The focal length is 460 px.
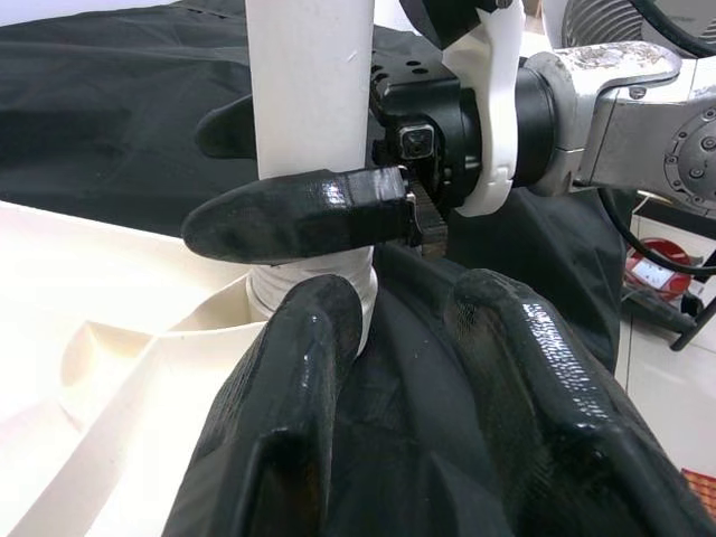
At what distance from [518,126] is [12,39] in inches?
17.83

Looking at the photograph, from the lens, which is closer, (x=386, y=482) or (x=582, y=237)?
(x=386, y=482)

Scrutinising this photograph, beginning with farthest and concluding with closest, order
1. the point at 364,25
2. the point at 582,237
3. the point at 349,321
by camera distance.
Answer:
the point at 582,237, the point at 364,25, the point at 349,321

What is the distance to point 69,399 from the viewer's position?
0.168 metres

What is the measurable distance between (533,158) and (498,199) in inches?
0.91

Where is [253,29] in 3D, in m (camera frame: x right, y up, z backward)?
(-0.031, 0.067, -0.128)

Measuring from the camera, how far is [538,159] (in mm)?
173

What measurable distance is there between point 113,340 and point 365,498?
0.372 feet

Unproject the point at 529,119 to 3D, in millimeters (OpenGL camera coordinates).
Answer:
(60, 54, -164)

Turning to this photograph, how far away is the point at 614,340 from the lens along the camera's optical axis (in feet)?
0.822

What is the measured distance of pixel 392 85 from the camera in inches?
6.10

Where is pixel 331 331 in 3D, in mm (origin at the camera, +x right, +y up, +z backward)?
(-5, -10, -75)

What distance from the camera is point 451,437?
0.595ft

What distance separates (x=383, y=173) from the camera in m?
0.141

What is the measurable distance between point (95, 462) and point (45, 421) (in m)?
0.035

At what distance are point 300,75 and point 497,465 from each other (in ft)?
0.362

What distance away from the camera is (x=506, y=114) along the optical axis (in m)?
0.152

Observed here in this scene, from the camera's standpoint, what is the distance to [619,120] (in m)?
0.165

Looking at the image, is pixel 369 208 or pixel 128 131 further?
pixel 128 131

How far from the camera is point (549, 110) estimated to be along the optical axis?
0.539ft

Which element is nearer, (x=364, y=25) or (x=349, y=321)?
(x=349, y=321)

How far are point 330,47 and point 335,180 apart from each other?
0.037m

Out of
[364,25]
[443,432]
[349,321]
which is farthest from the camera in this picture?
[443,432]
